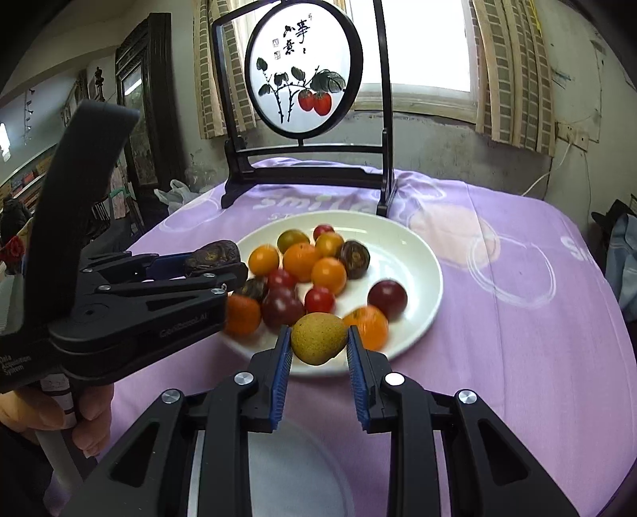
> Image question: is the dark wrinkled fruit near (354,255) up or down from the small yellow fruit near (319,334)?
Up.
> Against the small yellow fruit near (319,334), is the white plate near (401,257) farther from or nearer to the camera? Reply farther or closer.
Farther.
> If the gripper picked up the small yellow fruit near (319,334), would it bring it closer to the camera or farther from the camera to place it at the dark wrinkled fruit near (354,255)?
Farther.
> Estimate the width of the small yellow fruit near (319,334): is it below 5.1cm? True or false?
True.
> Which is it in the photo: is the small yellow fruit near (319,334) to the left or to the right of the cloth near (503,261)?
Left.
> In terms of the image's left and right, which way does the white plate near (401,257) go to reach the cloth near (503,261)?
Right.
> To get the dark wrinkled fruit near (354,255) over to the cloth near (503,261), would it have to go right or left in the image?
Right.
> Is the cloth near (503,261) closer to the camera or farther from it than the small yellow fruit near (319,334)?
Farther.
